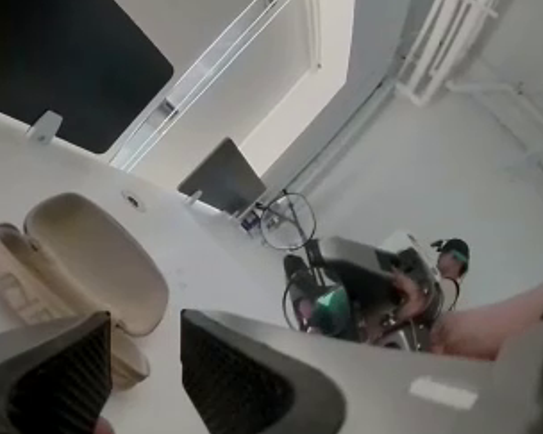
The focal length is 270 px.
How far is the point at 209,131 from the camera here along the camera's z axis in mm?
1179

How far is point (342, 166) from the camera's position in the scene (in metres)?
3.21

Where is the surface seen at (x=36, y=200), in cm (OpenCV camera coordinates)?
(-26.3, -1.3, 22.9)

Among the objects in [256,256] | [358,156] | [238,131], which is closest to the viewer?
[256,256]

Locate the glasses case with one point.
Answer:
(75,267)

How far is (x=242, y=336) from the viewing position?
0.08m

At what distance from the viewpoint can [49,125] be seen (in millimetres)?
305

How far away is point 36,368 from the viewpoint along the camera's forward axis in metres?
0.05

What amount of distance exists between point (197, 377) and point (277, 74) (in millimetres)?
1447

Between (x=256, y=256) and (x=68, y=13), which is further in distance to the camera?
(x=256, y=256)

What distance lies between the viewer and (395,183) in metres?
3.20

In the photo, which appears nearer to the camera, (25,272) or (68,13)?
(25,272)

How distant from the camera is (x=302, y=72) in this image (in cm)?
156.1

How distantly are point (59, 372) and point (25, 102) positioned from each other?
0.40 meters

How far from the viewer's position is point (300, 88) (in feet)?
5.33

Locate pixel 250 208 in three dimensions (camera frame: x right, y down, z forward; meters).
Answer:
(-0.114, -0.050, 1.583)

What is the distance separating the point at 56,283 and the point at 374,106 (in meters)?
3.17

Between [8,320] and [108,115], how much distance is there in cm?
39.7
